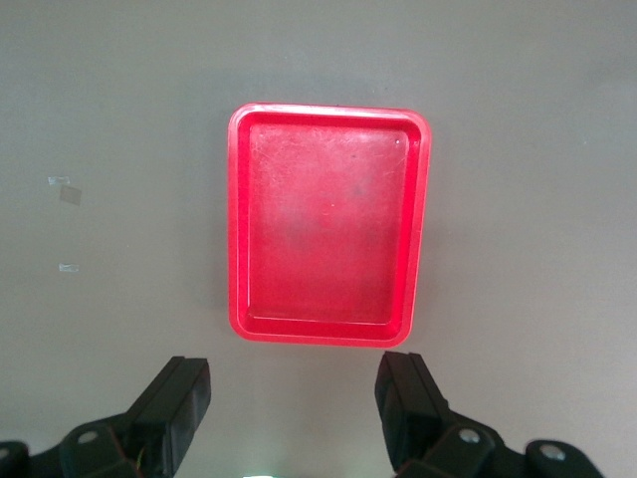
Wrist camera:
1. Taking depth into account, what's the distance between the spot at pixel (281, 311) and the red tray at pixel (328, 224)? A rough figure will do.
6 inches
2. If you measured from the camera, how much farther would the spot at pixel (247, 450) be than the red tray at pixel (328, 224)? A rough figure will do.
3 inches
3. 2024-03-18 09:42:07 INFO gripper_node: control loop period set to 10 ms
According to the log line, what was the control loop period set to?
The control loop period was set to 10 ms.
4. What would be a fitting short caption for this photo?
Tray between two gripper fingers
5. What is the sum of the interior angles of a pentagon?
The interior angles of a pentagon add up to 540 degrees.
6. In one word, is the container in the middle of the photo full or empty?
Empty
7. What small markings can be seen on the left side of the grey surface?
Small pale tape-like patches
